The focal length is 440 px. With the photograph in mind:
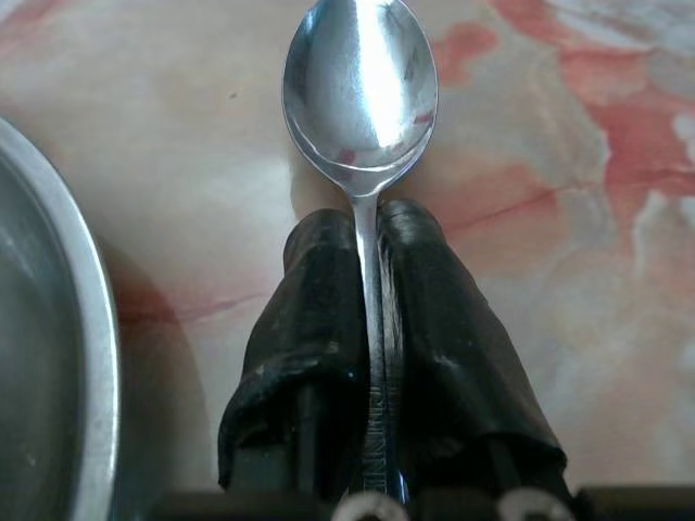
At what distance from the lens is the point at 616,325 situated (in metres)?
0.10

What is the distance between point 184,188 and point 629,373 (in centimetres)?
11.7

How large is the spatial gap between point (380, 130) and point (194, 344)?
0.231 feet

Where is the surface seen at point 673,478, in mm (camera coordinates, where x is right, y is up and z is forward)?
(64, -44, 86)

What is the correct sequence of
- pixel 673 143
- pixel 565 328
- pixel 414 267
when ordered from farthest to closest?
pixel 673 143 > pixel 565 328 > pixel 414 267

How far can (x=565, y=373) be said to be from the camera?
0.320 ft

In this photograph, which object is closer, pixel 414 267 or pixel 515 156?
pixel 414 267

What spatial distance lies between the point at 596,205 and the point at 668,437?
0.06 meters

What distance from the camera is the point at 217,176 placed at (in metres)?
0.12

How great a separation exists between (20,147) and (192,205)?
0.04 meters

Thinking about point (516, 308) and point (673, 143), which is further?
point (673, 143)

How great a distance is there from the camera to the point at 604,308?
0.10 meters

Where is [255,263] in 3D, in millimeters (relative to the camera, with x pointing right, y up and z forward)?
(-22, -2, 106)

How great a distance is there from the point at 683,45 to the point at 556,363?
0.14 metres

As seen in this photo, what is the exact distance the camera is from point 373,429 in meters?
0.07

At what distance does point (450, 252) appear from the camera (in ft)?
0.26

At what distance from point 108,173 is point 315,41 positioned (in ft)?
0.22

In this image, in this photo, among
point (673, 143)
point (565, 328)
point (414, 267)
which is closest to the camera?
point (414, 267)

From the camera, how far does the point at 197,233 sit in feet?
0.36

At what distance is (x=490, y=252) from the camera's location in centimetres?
11.5

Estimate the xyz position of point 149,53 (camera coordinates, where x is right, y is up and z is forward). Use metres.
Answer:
(-0.065, 0.067, 0.143)

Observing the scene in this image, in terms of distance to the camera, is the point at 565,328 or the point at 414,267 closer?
the point at 414,267

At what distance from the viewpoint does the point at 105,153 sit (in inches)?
4.90
